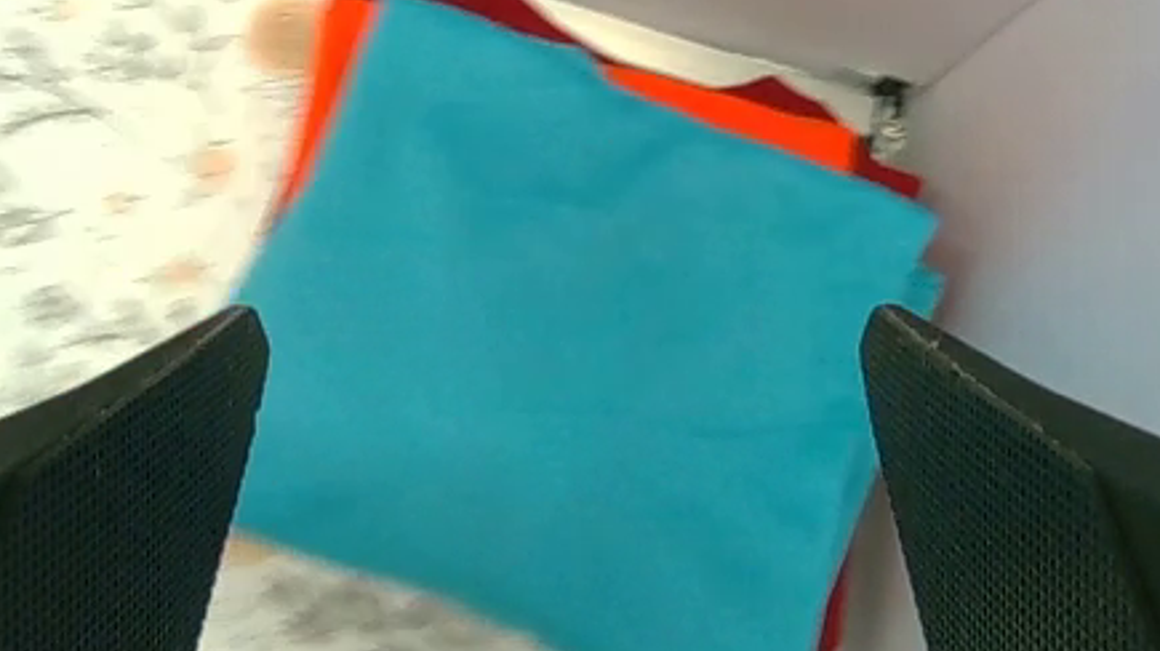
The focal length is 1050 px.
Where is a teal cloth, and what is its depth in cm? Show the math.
Position in the image: (566, 313)
Edge pixels: (276, 229), (863, 492)
Apparent size = √((863 - 276)² + (492 - 229)²) = 643 px
Real size ≈ 22.8 cm
Distance from the camera = focal length × real size / apparent size = 1050 × 22.8 / 643 = 37.2 cm
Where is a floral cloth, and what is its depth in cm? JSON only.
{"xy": [12, 102], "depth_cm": 42.3}
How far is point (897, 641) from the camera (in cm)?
38.3
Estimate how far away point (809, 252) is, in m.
0.389
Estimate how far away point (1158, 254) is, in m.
0.312
